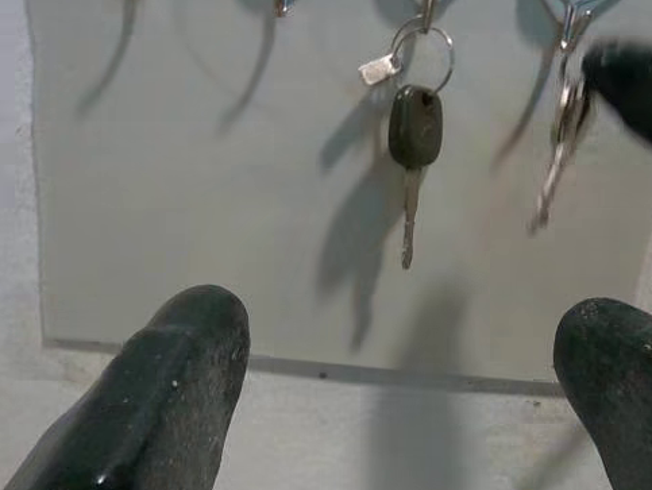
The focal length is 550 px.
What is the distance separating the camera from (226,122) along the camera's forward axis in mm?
254

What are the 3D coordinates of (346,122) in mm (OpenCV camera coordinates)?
(10, -55, 250)

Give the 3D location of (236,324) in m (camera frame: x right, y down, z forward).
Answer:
(-0.016, 0.014, 0.099)

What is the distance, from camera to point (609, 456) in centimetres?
8.2

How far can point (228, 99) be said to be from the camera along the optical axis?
0.252 m

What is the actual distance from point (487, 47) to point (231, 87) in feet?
0.374

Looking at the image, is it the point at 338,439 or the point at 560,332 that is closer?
the point at 560,332

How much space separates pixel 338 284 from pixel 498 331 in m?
0.084

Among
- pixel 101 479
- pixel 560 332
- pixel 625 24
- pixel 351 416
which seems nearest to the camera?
pixel 101 479

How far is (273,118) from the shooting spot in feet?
0.826

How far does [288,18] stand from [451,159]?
3.71 inches

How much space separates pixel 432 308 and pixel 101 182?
0.168m

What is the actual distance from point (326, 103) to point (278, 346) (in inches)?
4.75

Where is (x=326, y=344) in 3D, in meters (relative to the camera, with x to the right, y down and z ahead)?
(0.001, 0.050, 0.277)

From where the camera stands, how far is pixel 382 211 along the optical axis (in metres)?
0.257

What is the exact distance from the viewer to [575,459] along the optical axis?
0.947 ft

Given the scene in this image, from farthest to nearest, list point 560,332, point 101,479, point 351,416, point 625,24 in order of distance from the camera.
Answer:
point 351,416, point 625,24, point 560,332, point 101,479

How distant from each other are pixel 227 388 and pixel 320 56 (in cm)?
18.7

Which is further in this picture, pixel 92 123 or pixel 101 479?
pixel 92 123

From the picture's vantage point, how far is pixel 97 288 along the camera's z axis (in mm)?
279

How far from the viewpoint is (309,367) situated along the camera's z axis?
0.283 m

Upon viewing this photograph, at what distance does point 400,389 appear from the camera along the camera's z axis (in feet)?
0.929

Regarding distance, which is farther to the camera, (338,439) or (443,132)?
(338,439)
